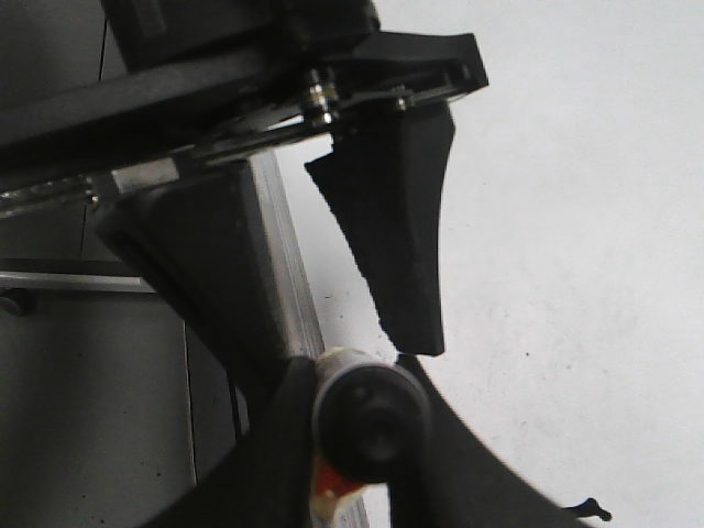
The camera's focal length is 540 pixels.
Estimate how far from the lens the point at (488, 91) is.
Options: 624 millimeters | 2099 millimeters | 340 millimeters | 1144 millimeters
340 millimeters

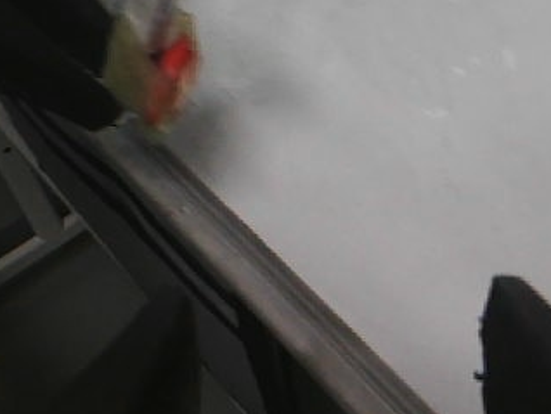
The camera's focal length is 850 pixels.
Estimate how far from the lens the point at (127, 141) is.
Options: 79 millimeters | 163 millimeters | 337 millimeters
337 millimeters

